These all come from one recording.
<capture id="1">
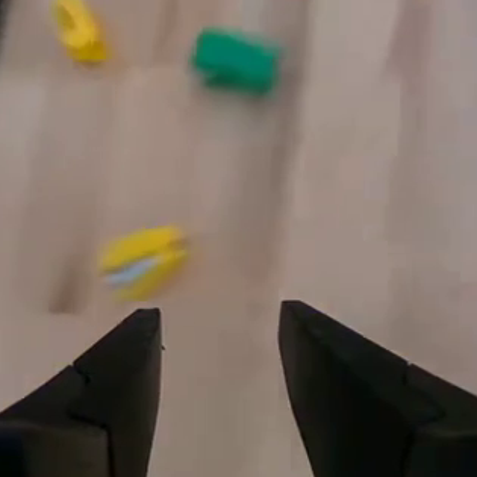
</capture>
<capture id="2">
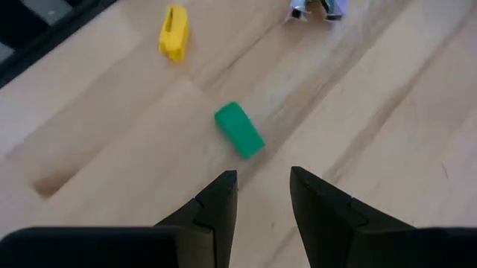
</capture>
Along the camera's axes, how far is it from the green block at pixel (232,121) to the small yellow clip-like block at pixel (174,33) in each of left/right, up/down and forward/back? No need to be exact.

44 mm left, 67 mm up and 18 mm forward

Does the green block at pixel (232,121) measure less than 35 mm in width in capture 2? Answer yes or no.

yes

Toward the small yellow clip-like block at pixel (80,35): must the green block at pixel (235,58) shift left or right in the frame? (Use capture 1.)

left

